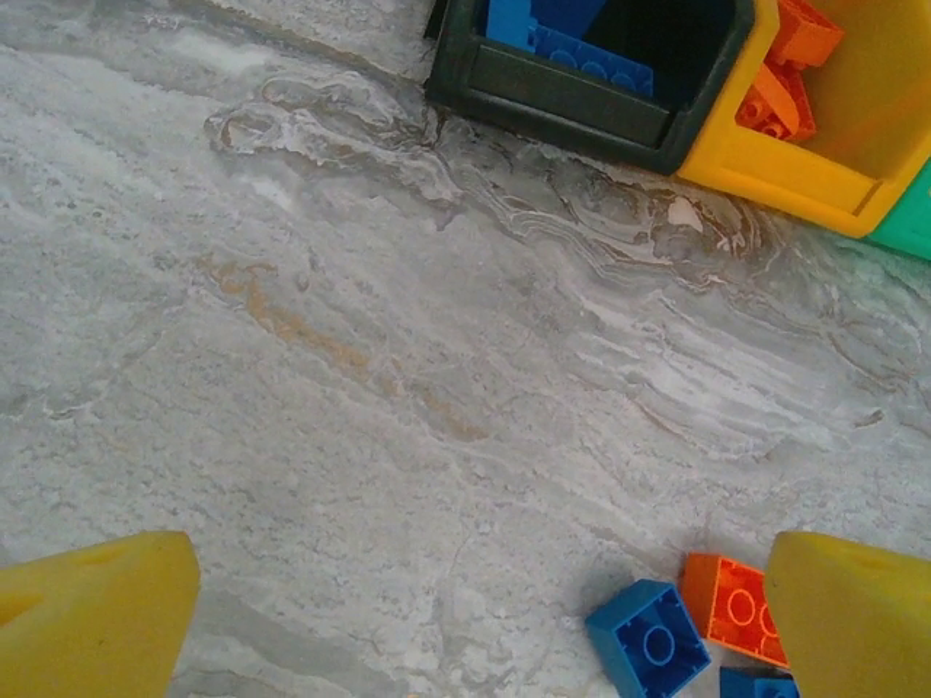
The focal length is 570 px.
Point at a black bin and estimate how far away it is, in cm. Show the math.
Position in the image: (489, 80)
Endpoints: (426, 87), (720, 87)
Size in the image = 720 - 426 = 294 px
Physical size ≈ 12.4 cm
Depth = focal length · physical size / size in the image = 570 · 12.4 / 294 = 24.0 cm
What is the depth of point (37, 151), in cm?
19.7
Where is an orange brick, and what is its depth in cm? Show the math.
Position in the image: (722, 589)
Endpoints: (725, 646), (754, 568)
Size in the image = √((754 - 725)² + (646 - 568)²) = 83 px
Physical size ≈ 3.2 cm
Depth = focal length · physical size / size in the image = 570 · 3.2 / 83 = 22.0 cm
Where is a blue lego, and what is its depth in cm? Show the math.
Position in the image: (645, 639)
Endpoints: (603, 664), (690, 620)
Size in the image = √((690 - 603)² + (664 - 620)²) = 97 px
Physical size ≈ 3.6 cm
Depth = focal length · physical size / size in the image = 570 · 3.6 / 97 = 21.2 cm
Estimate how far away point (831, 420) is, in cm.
29.2
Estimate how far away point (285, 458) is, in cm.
19.9
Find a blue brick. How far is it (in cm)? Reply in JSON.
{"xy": [557, 47], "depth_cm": 26.1}
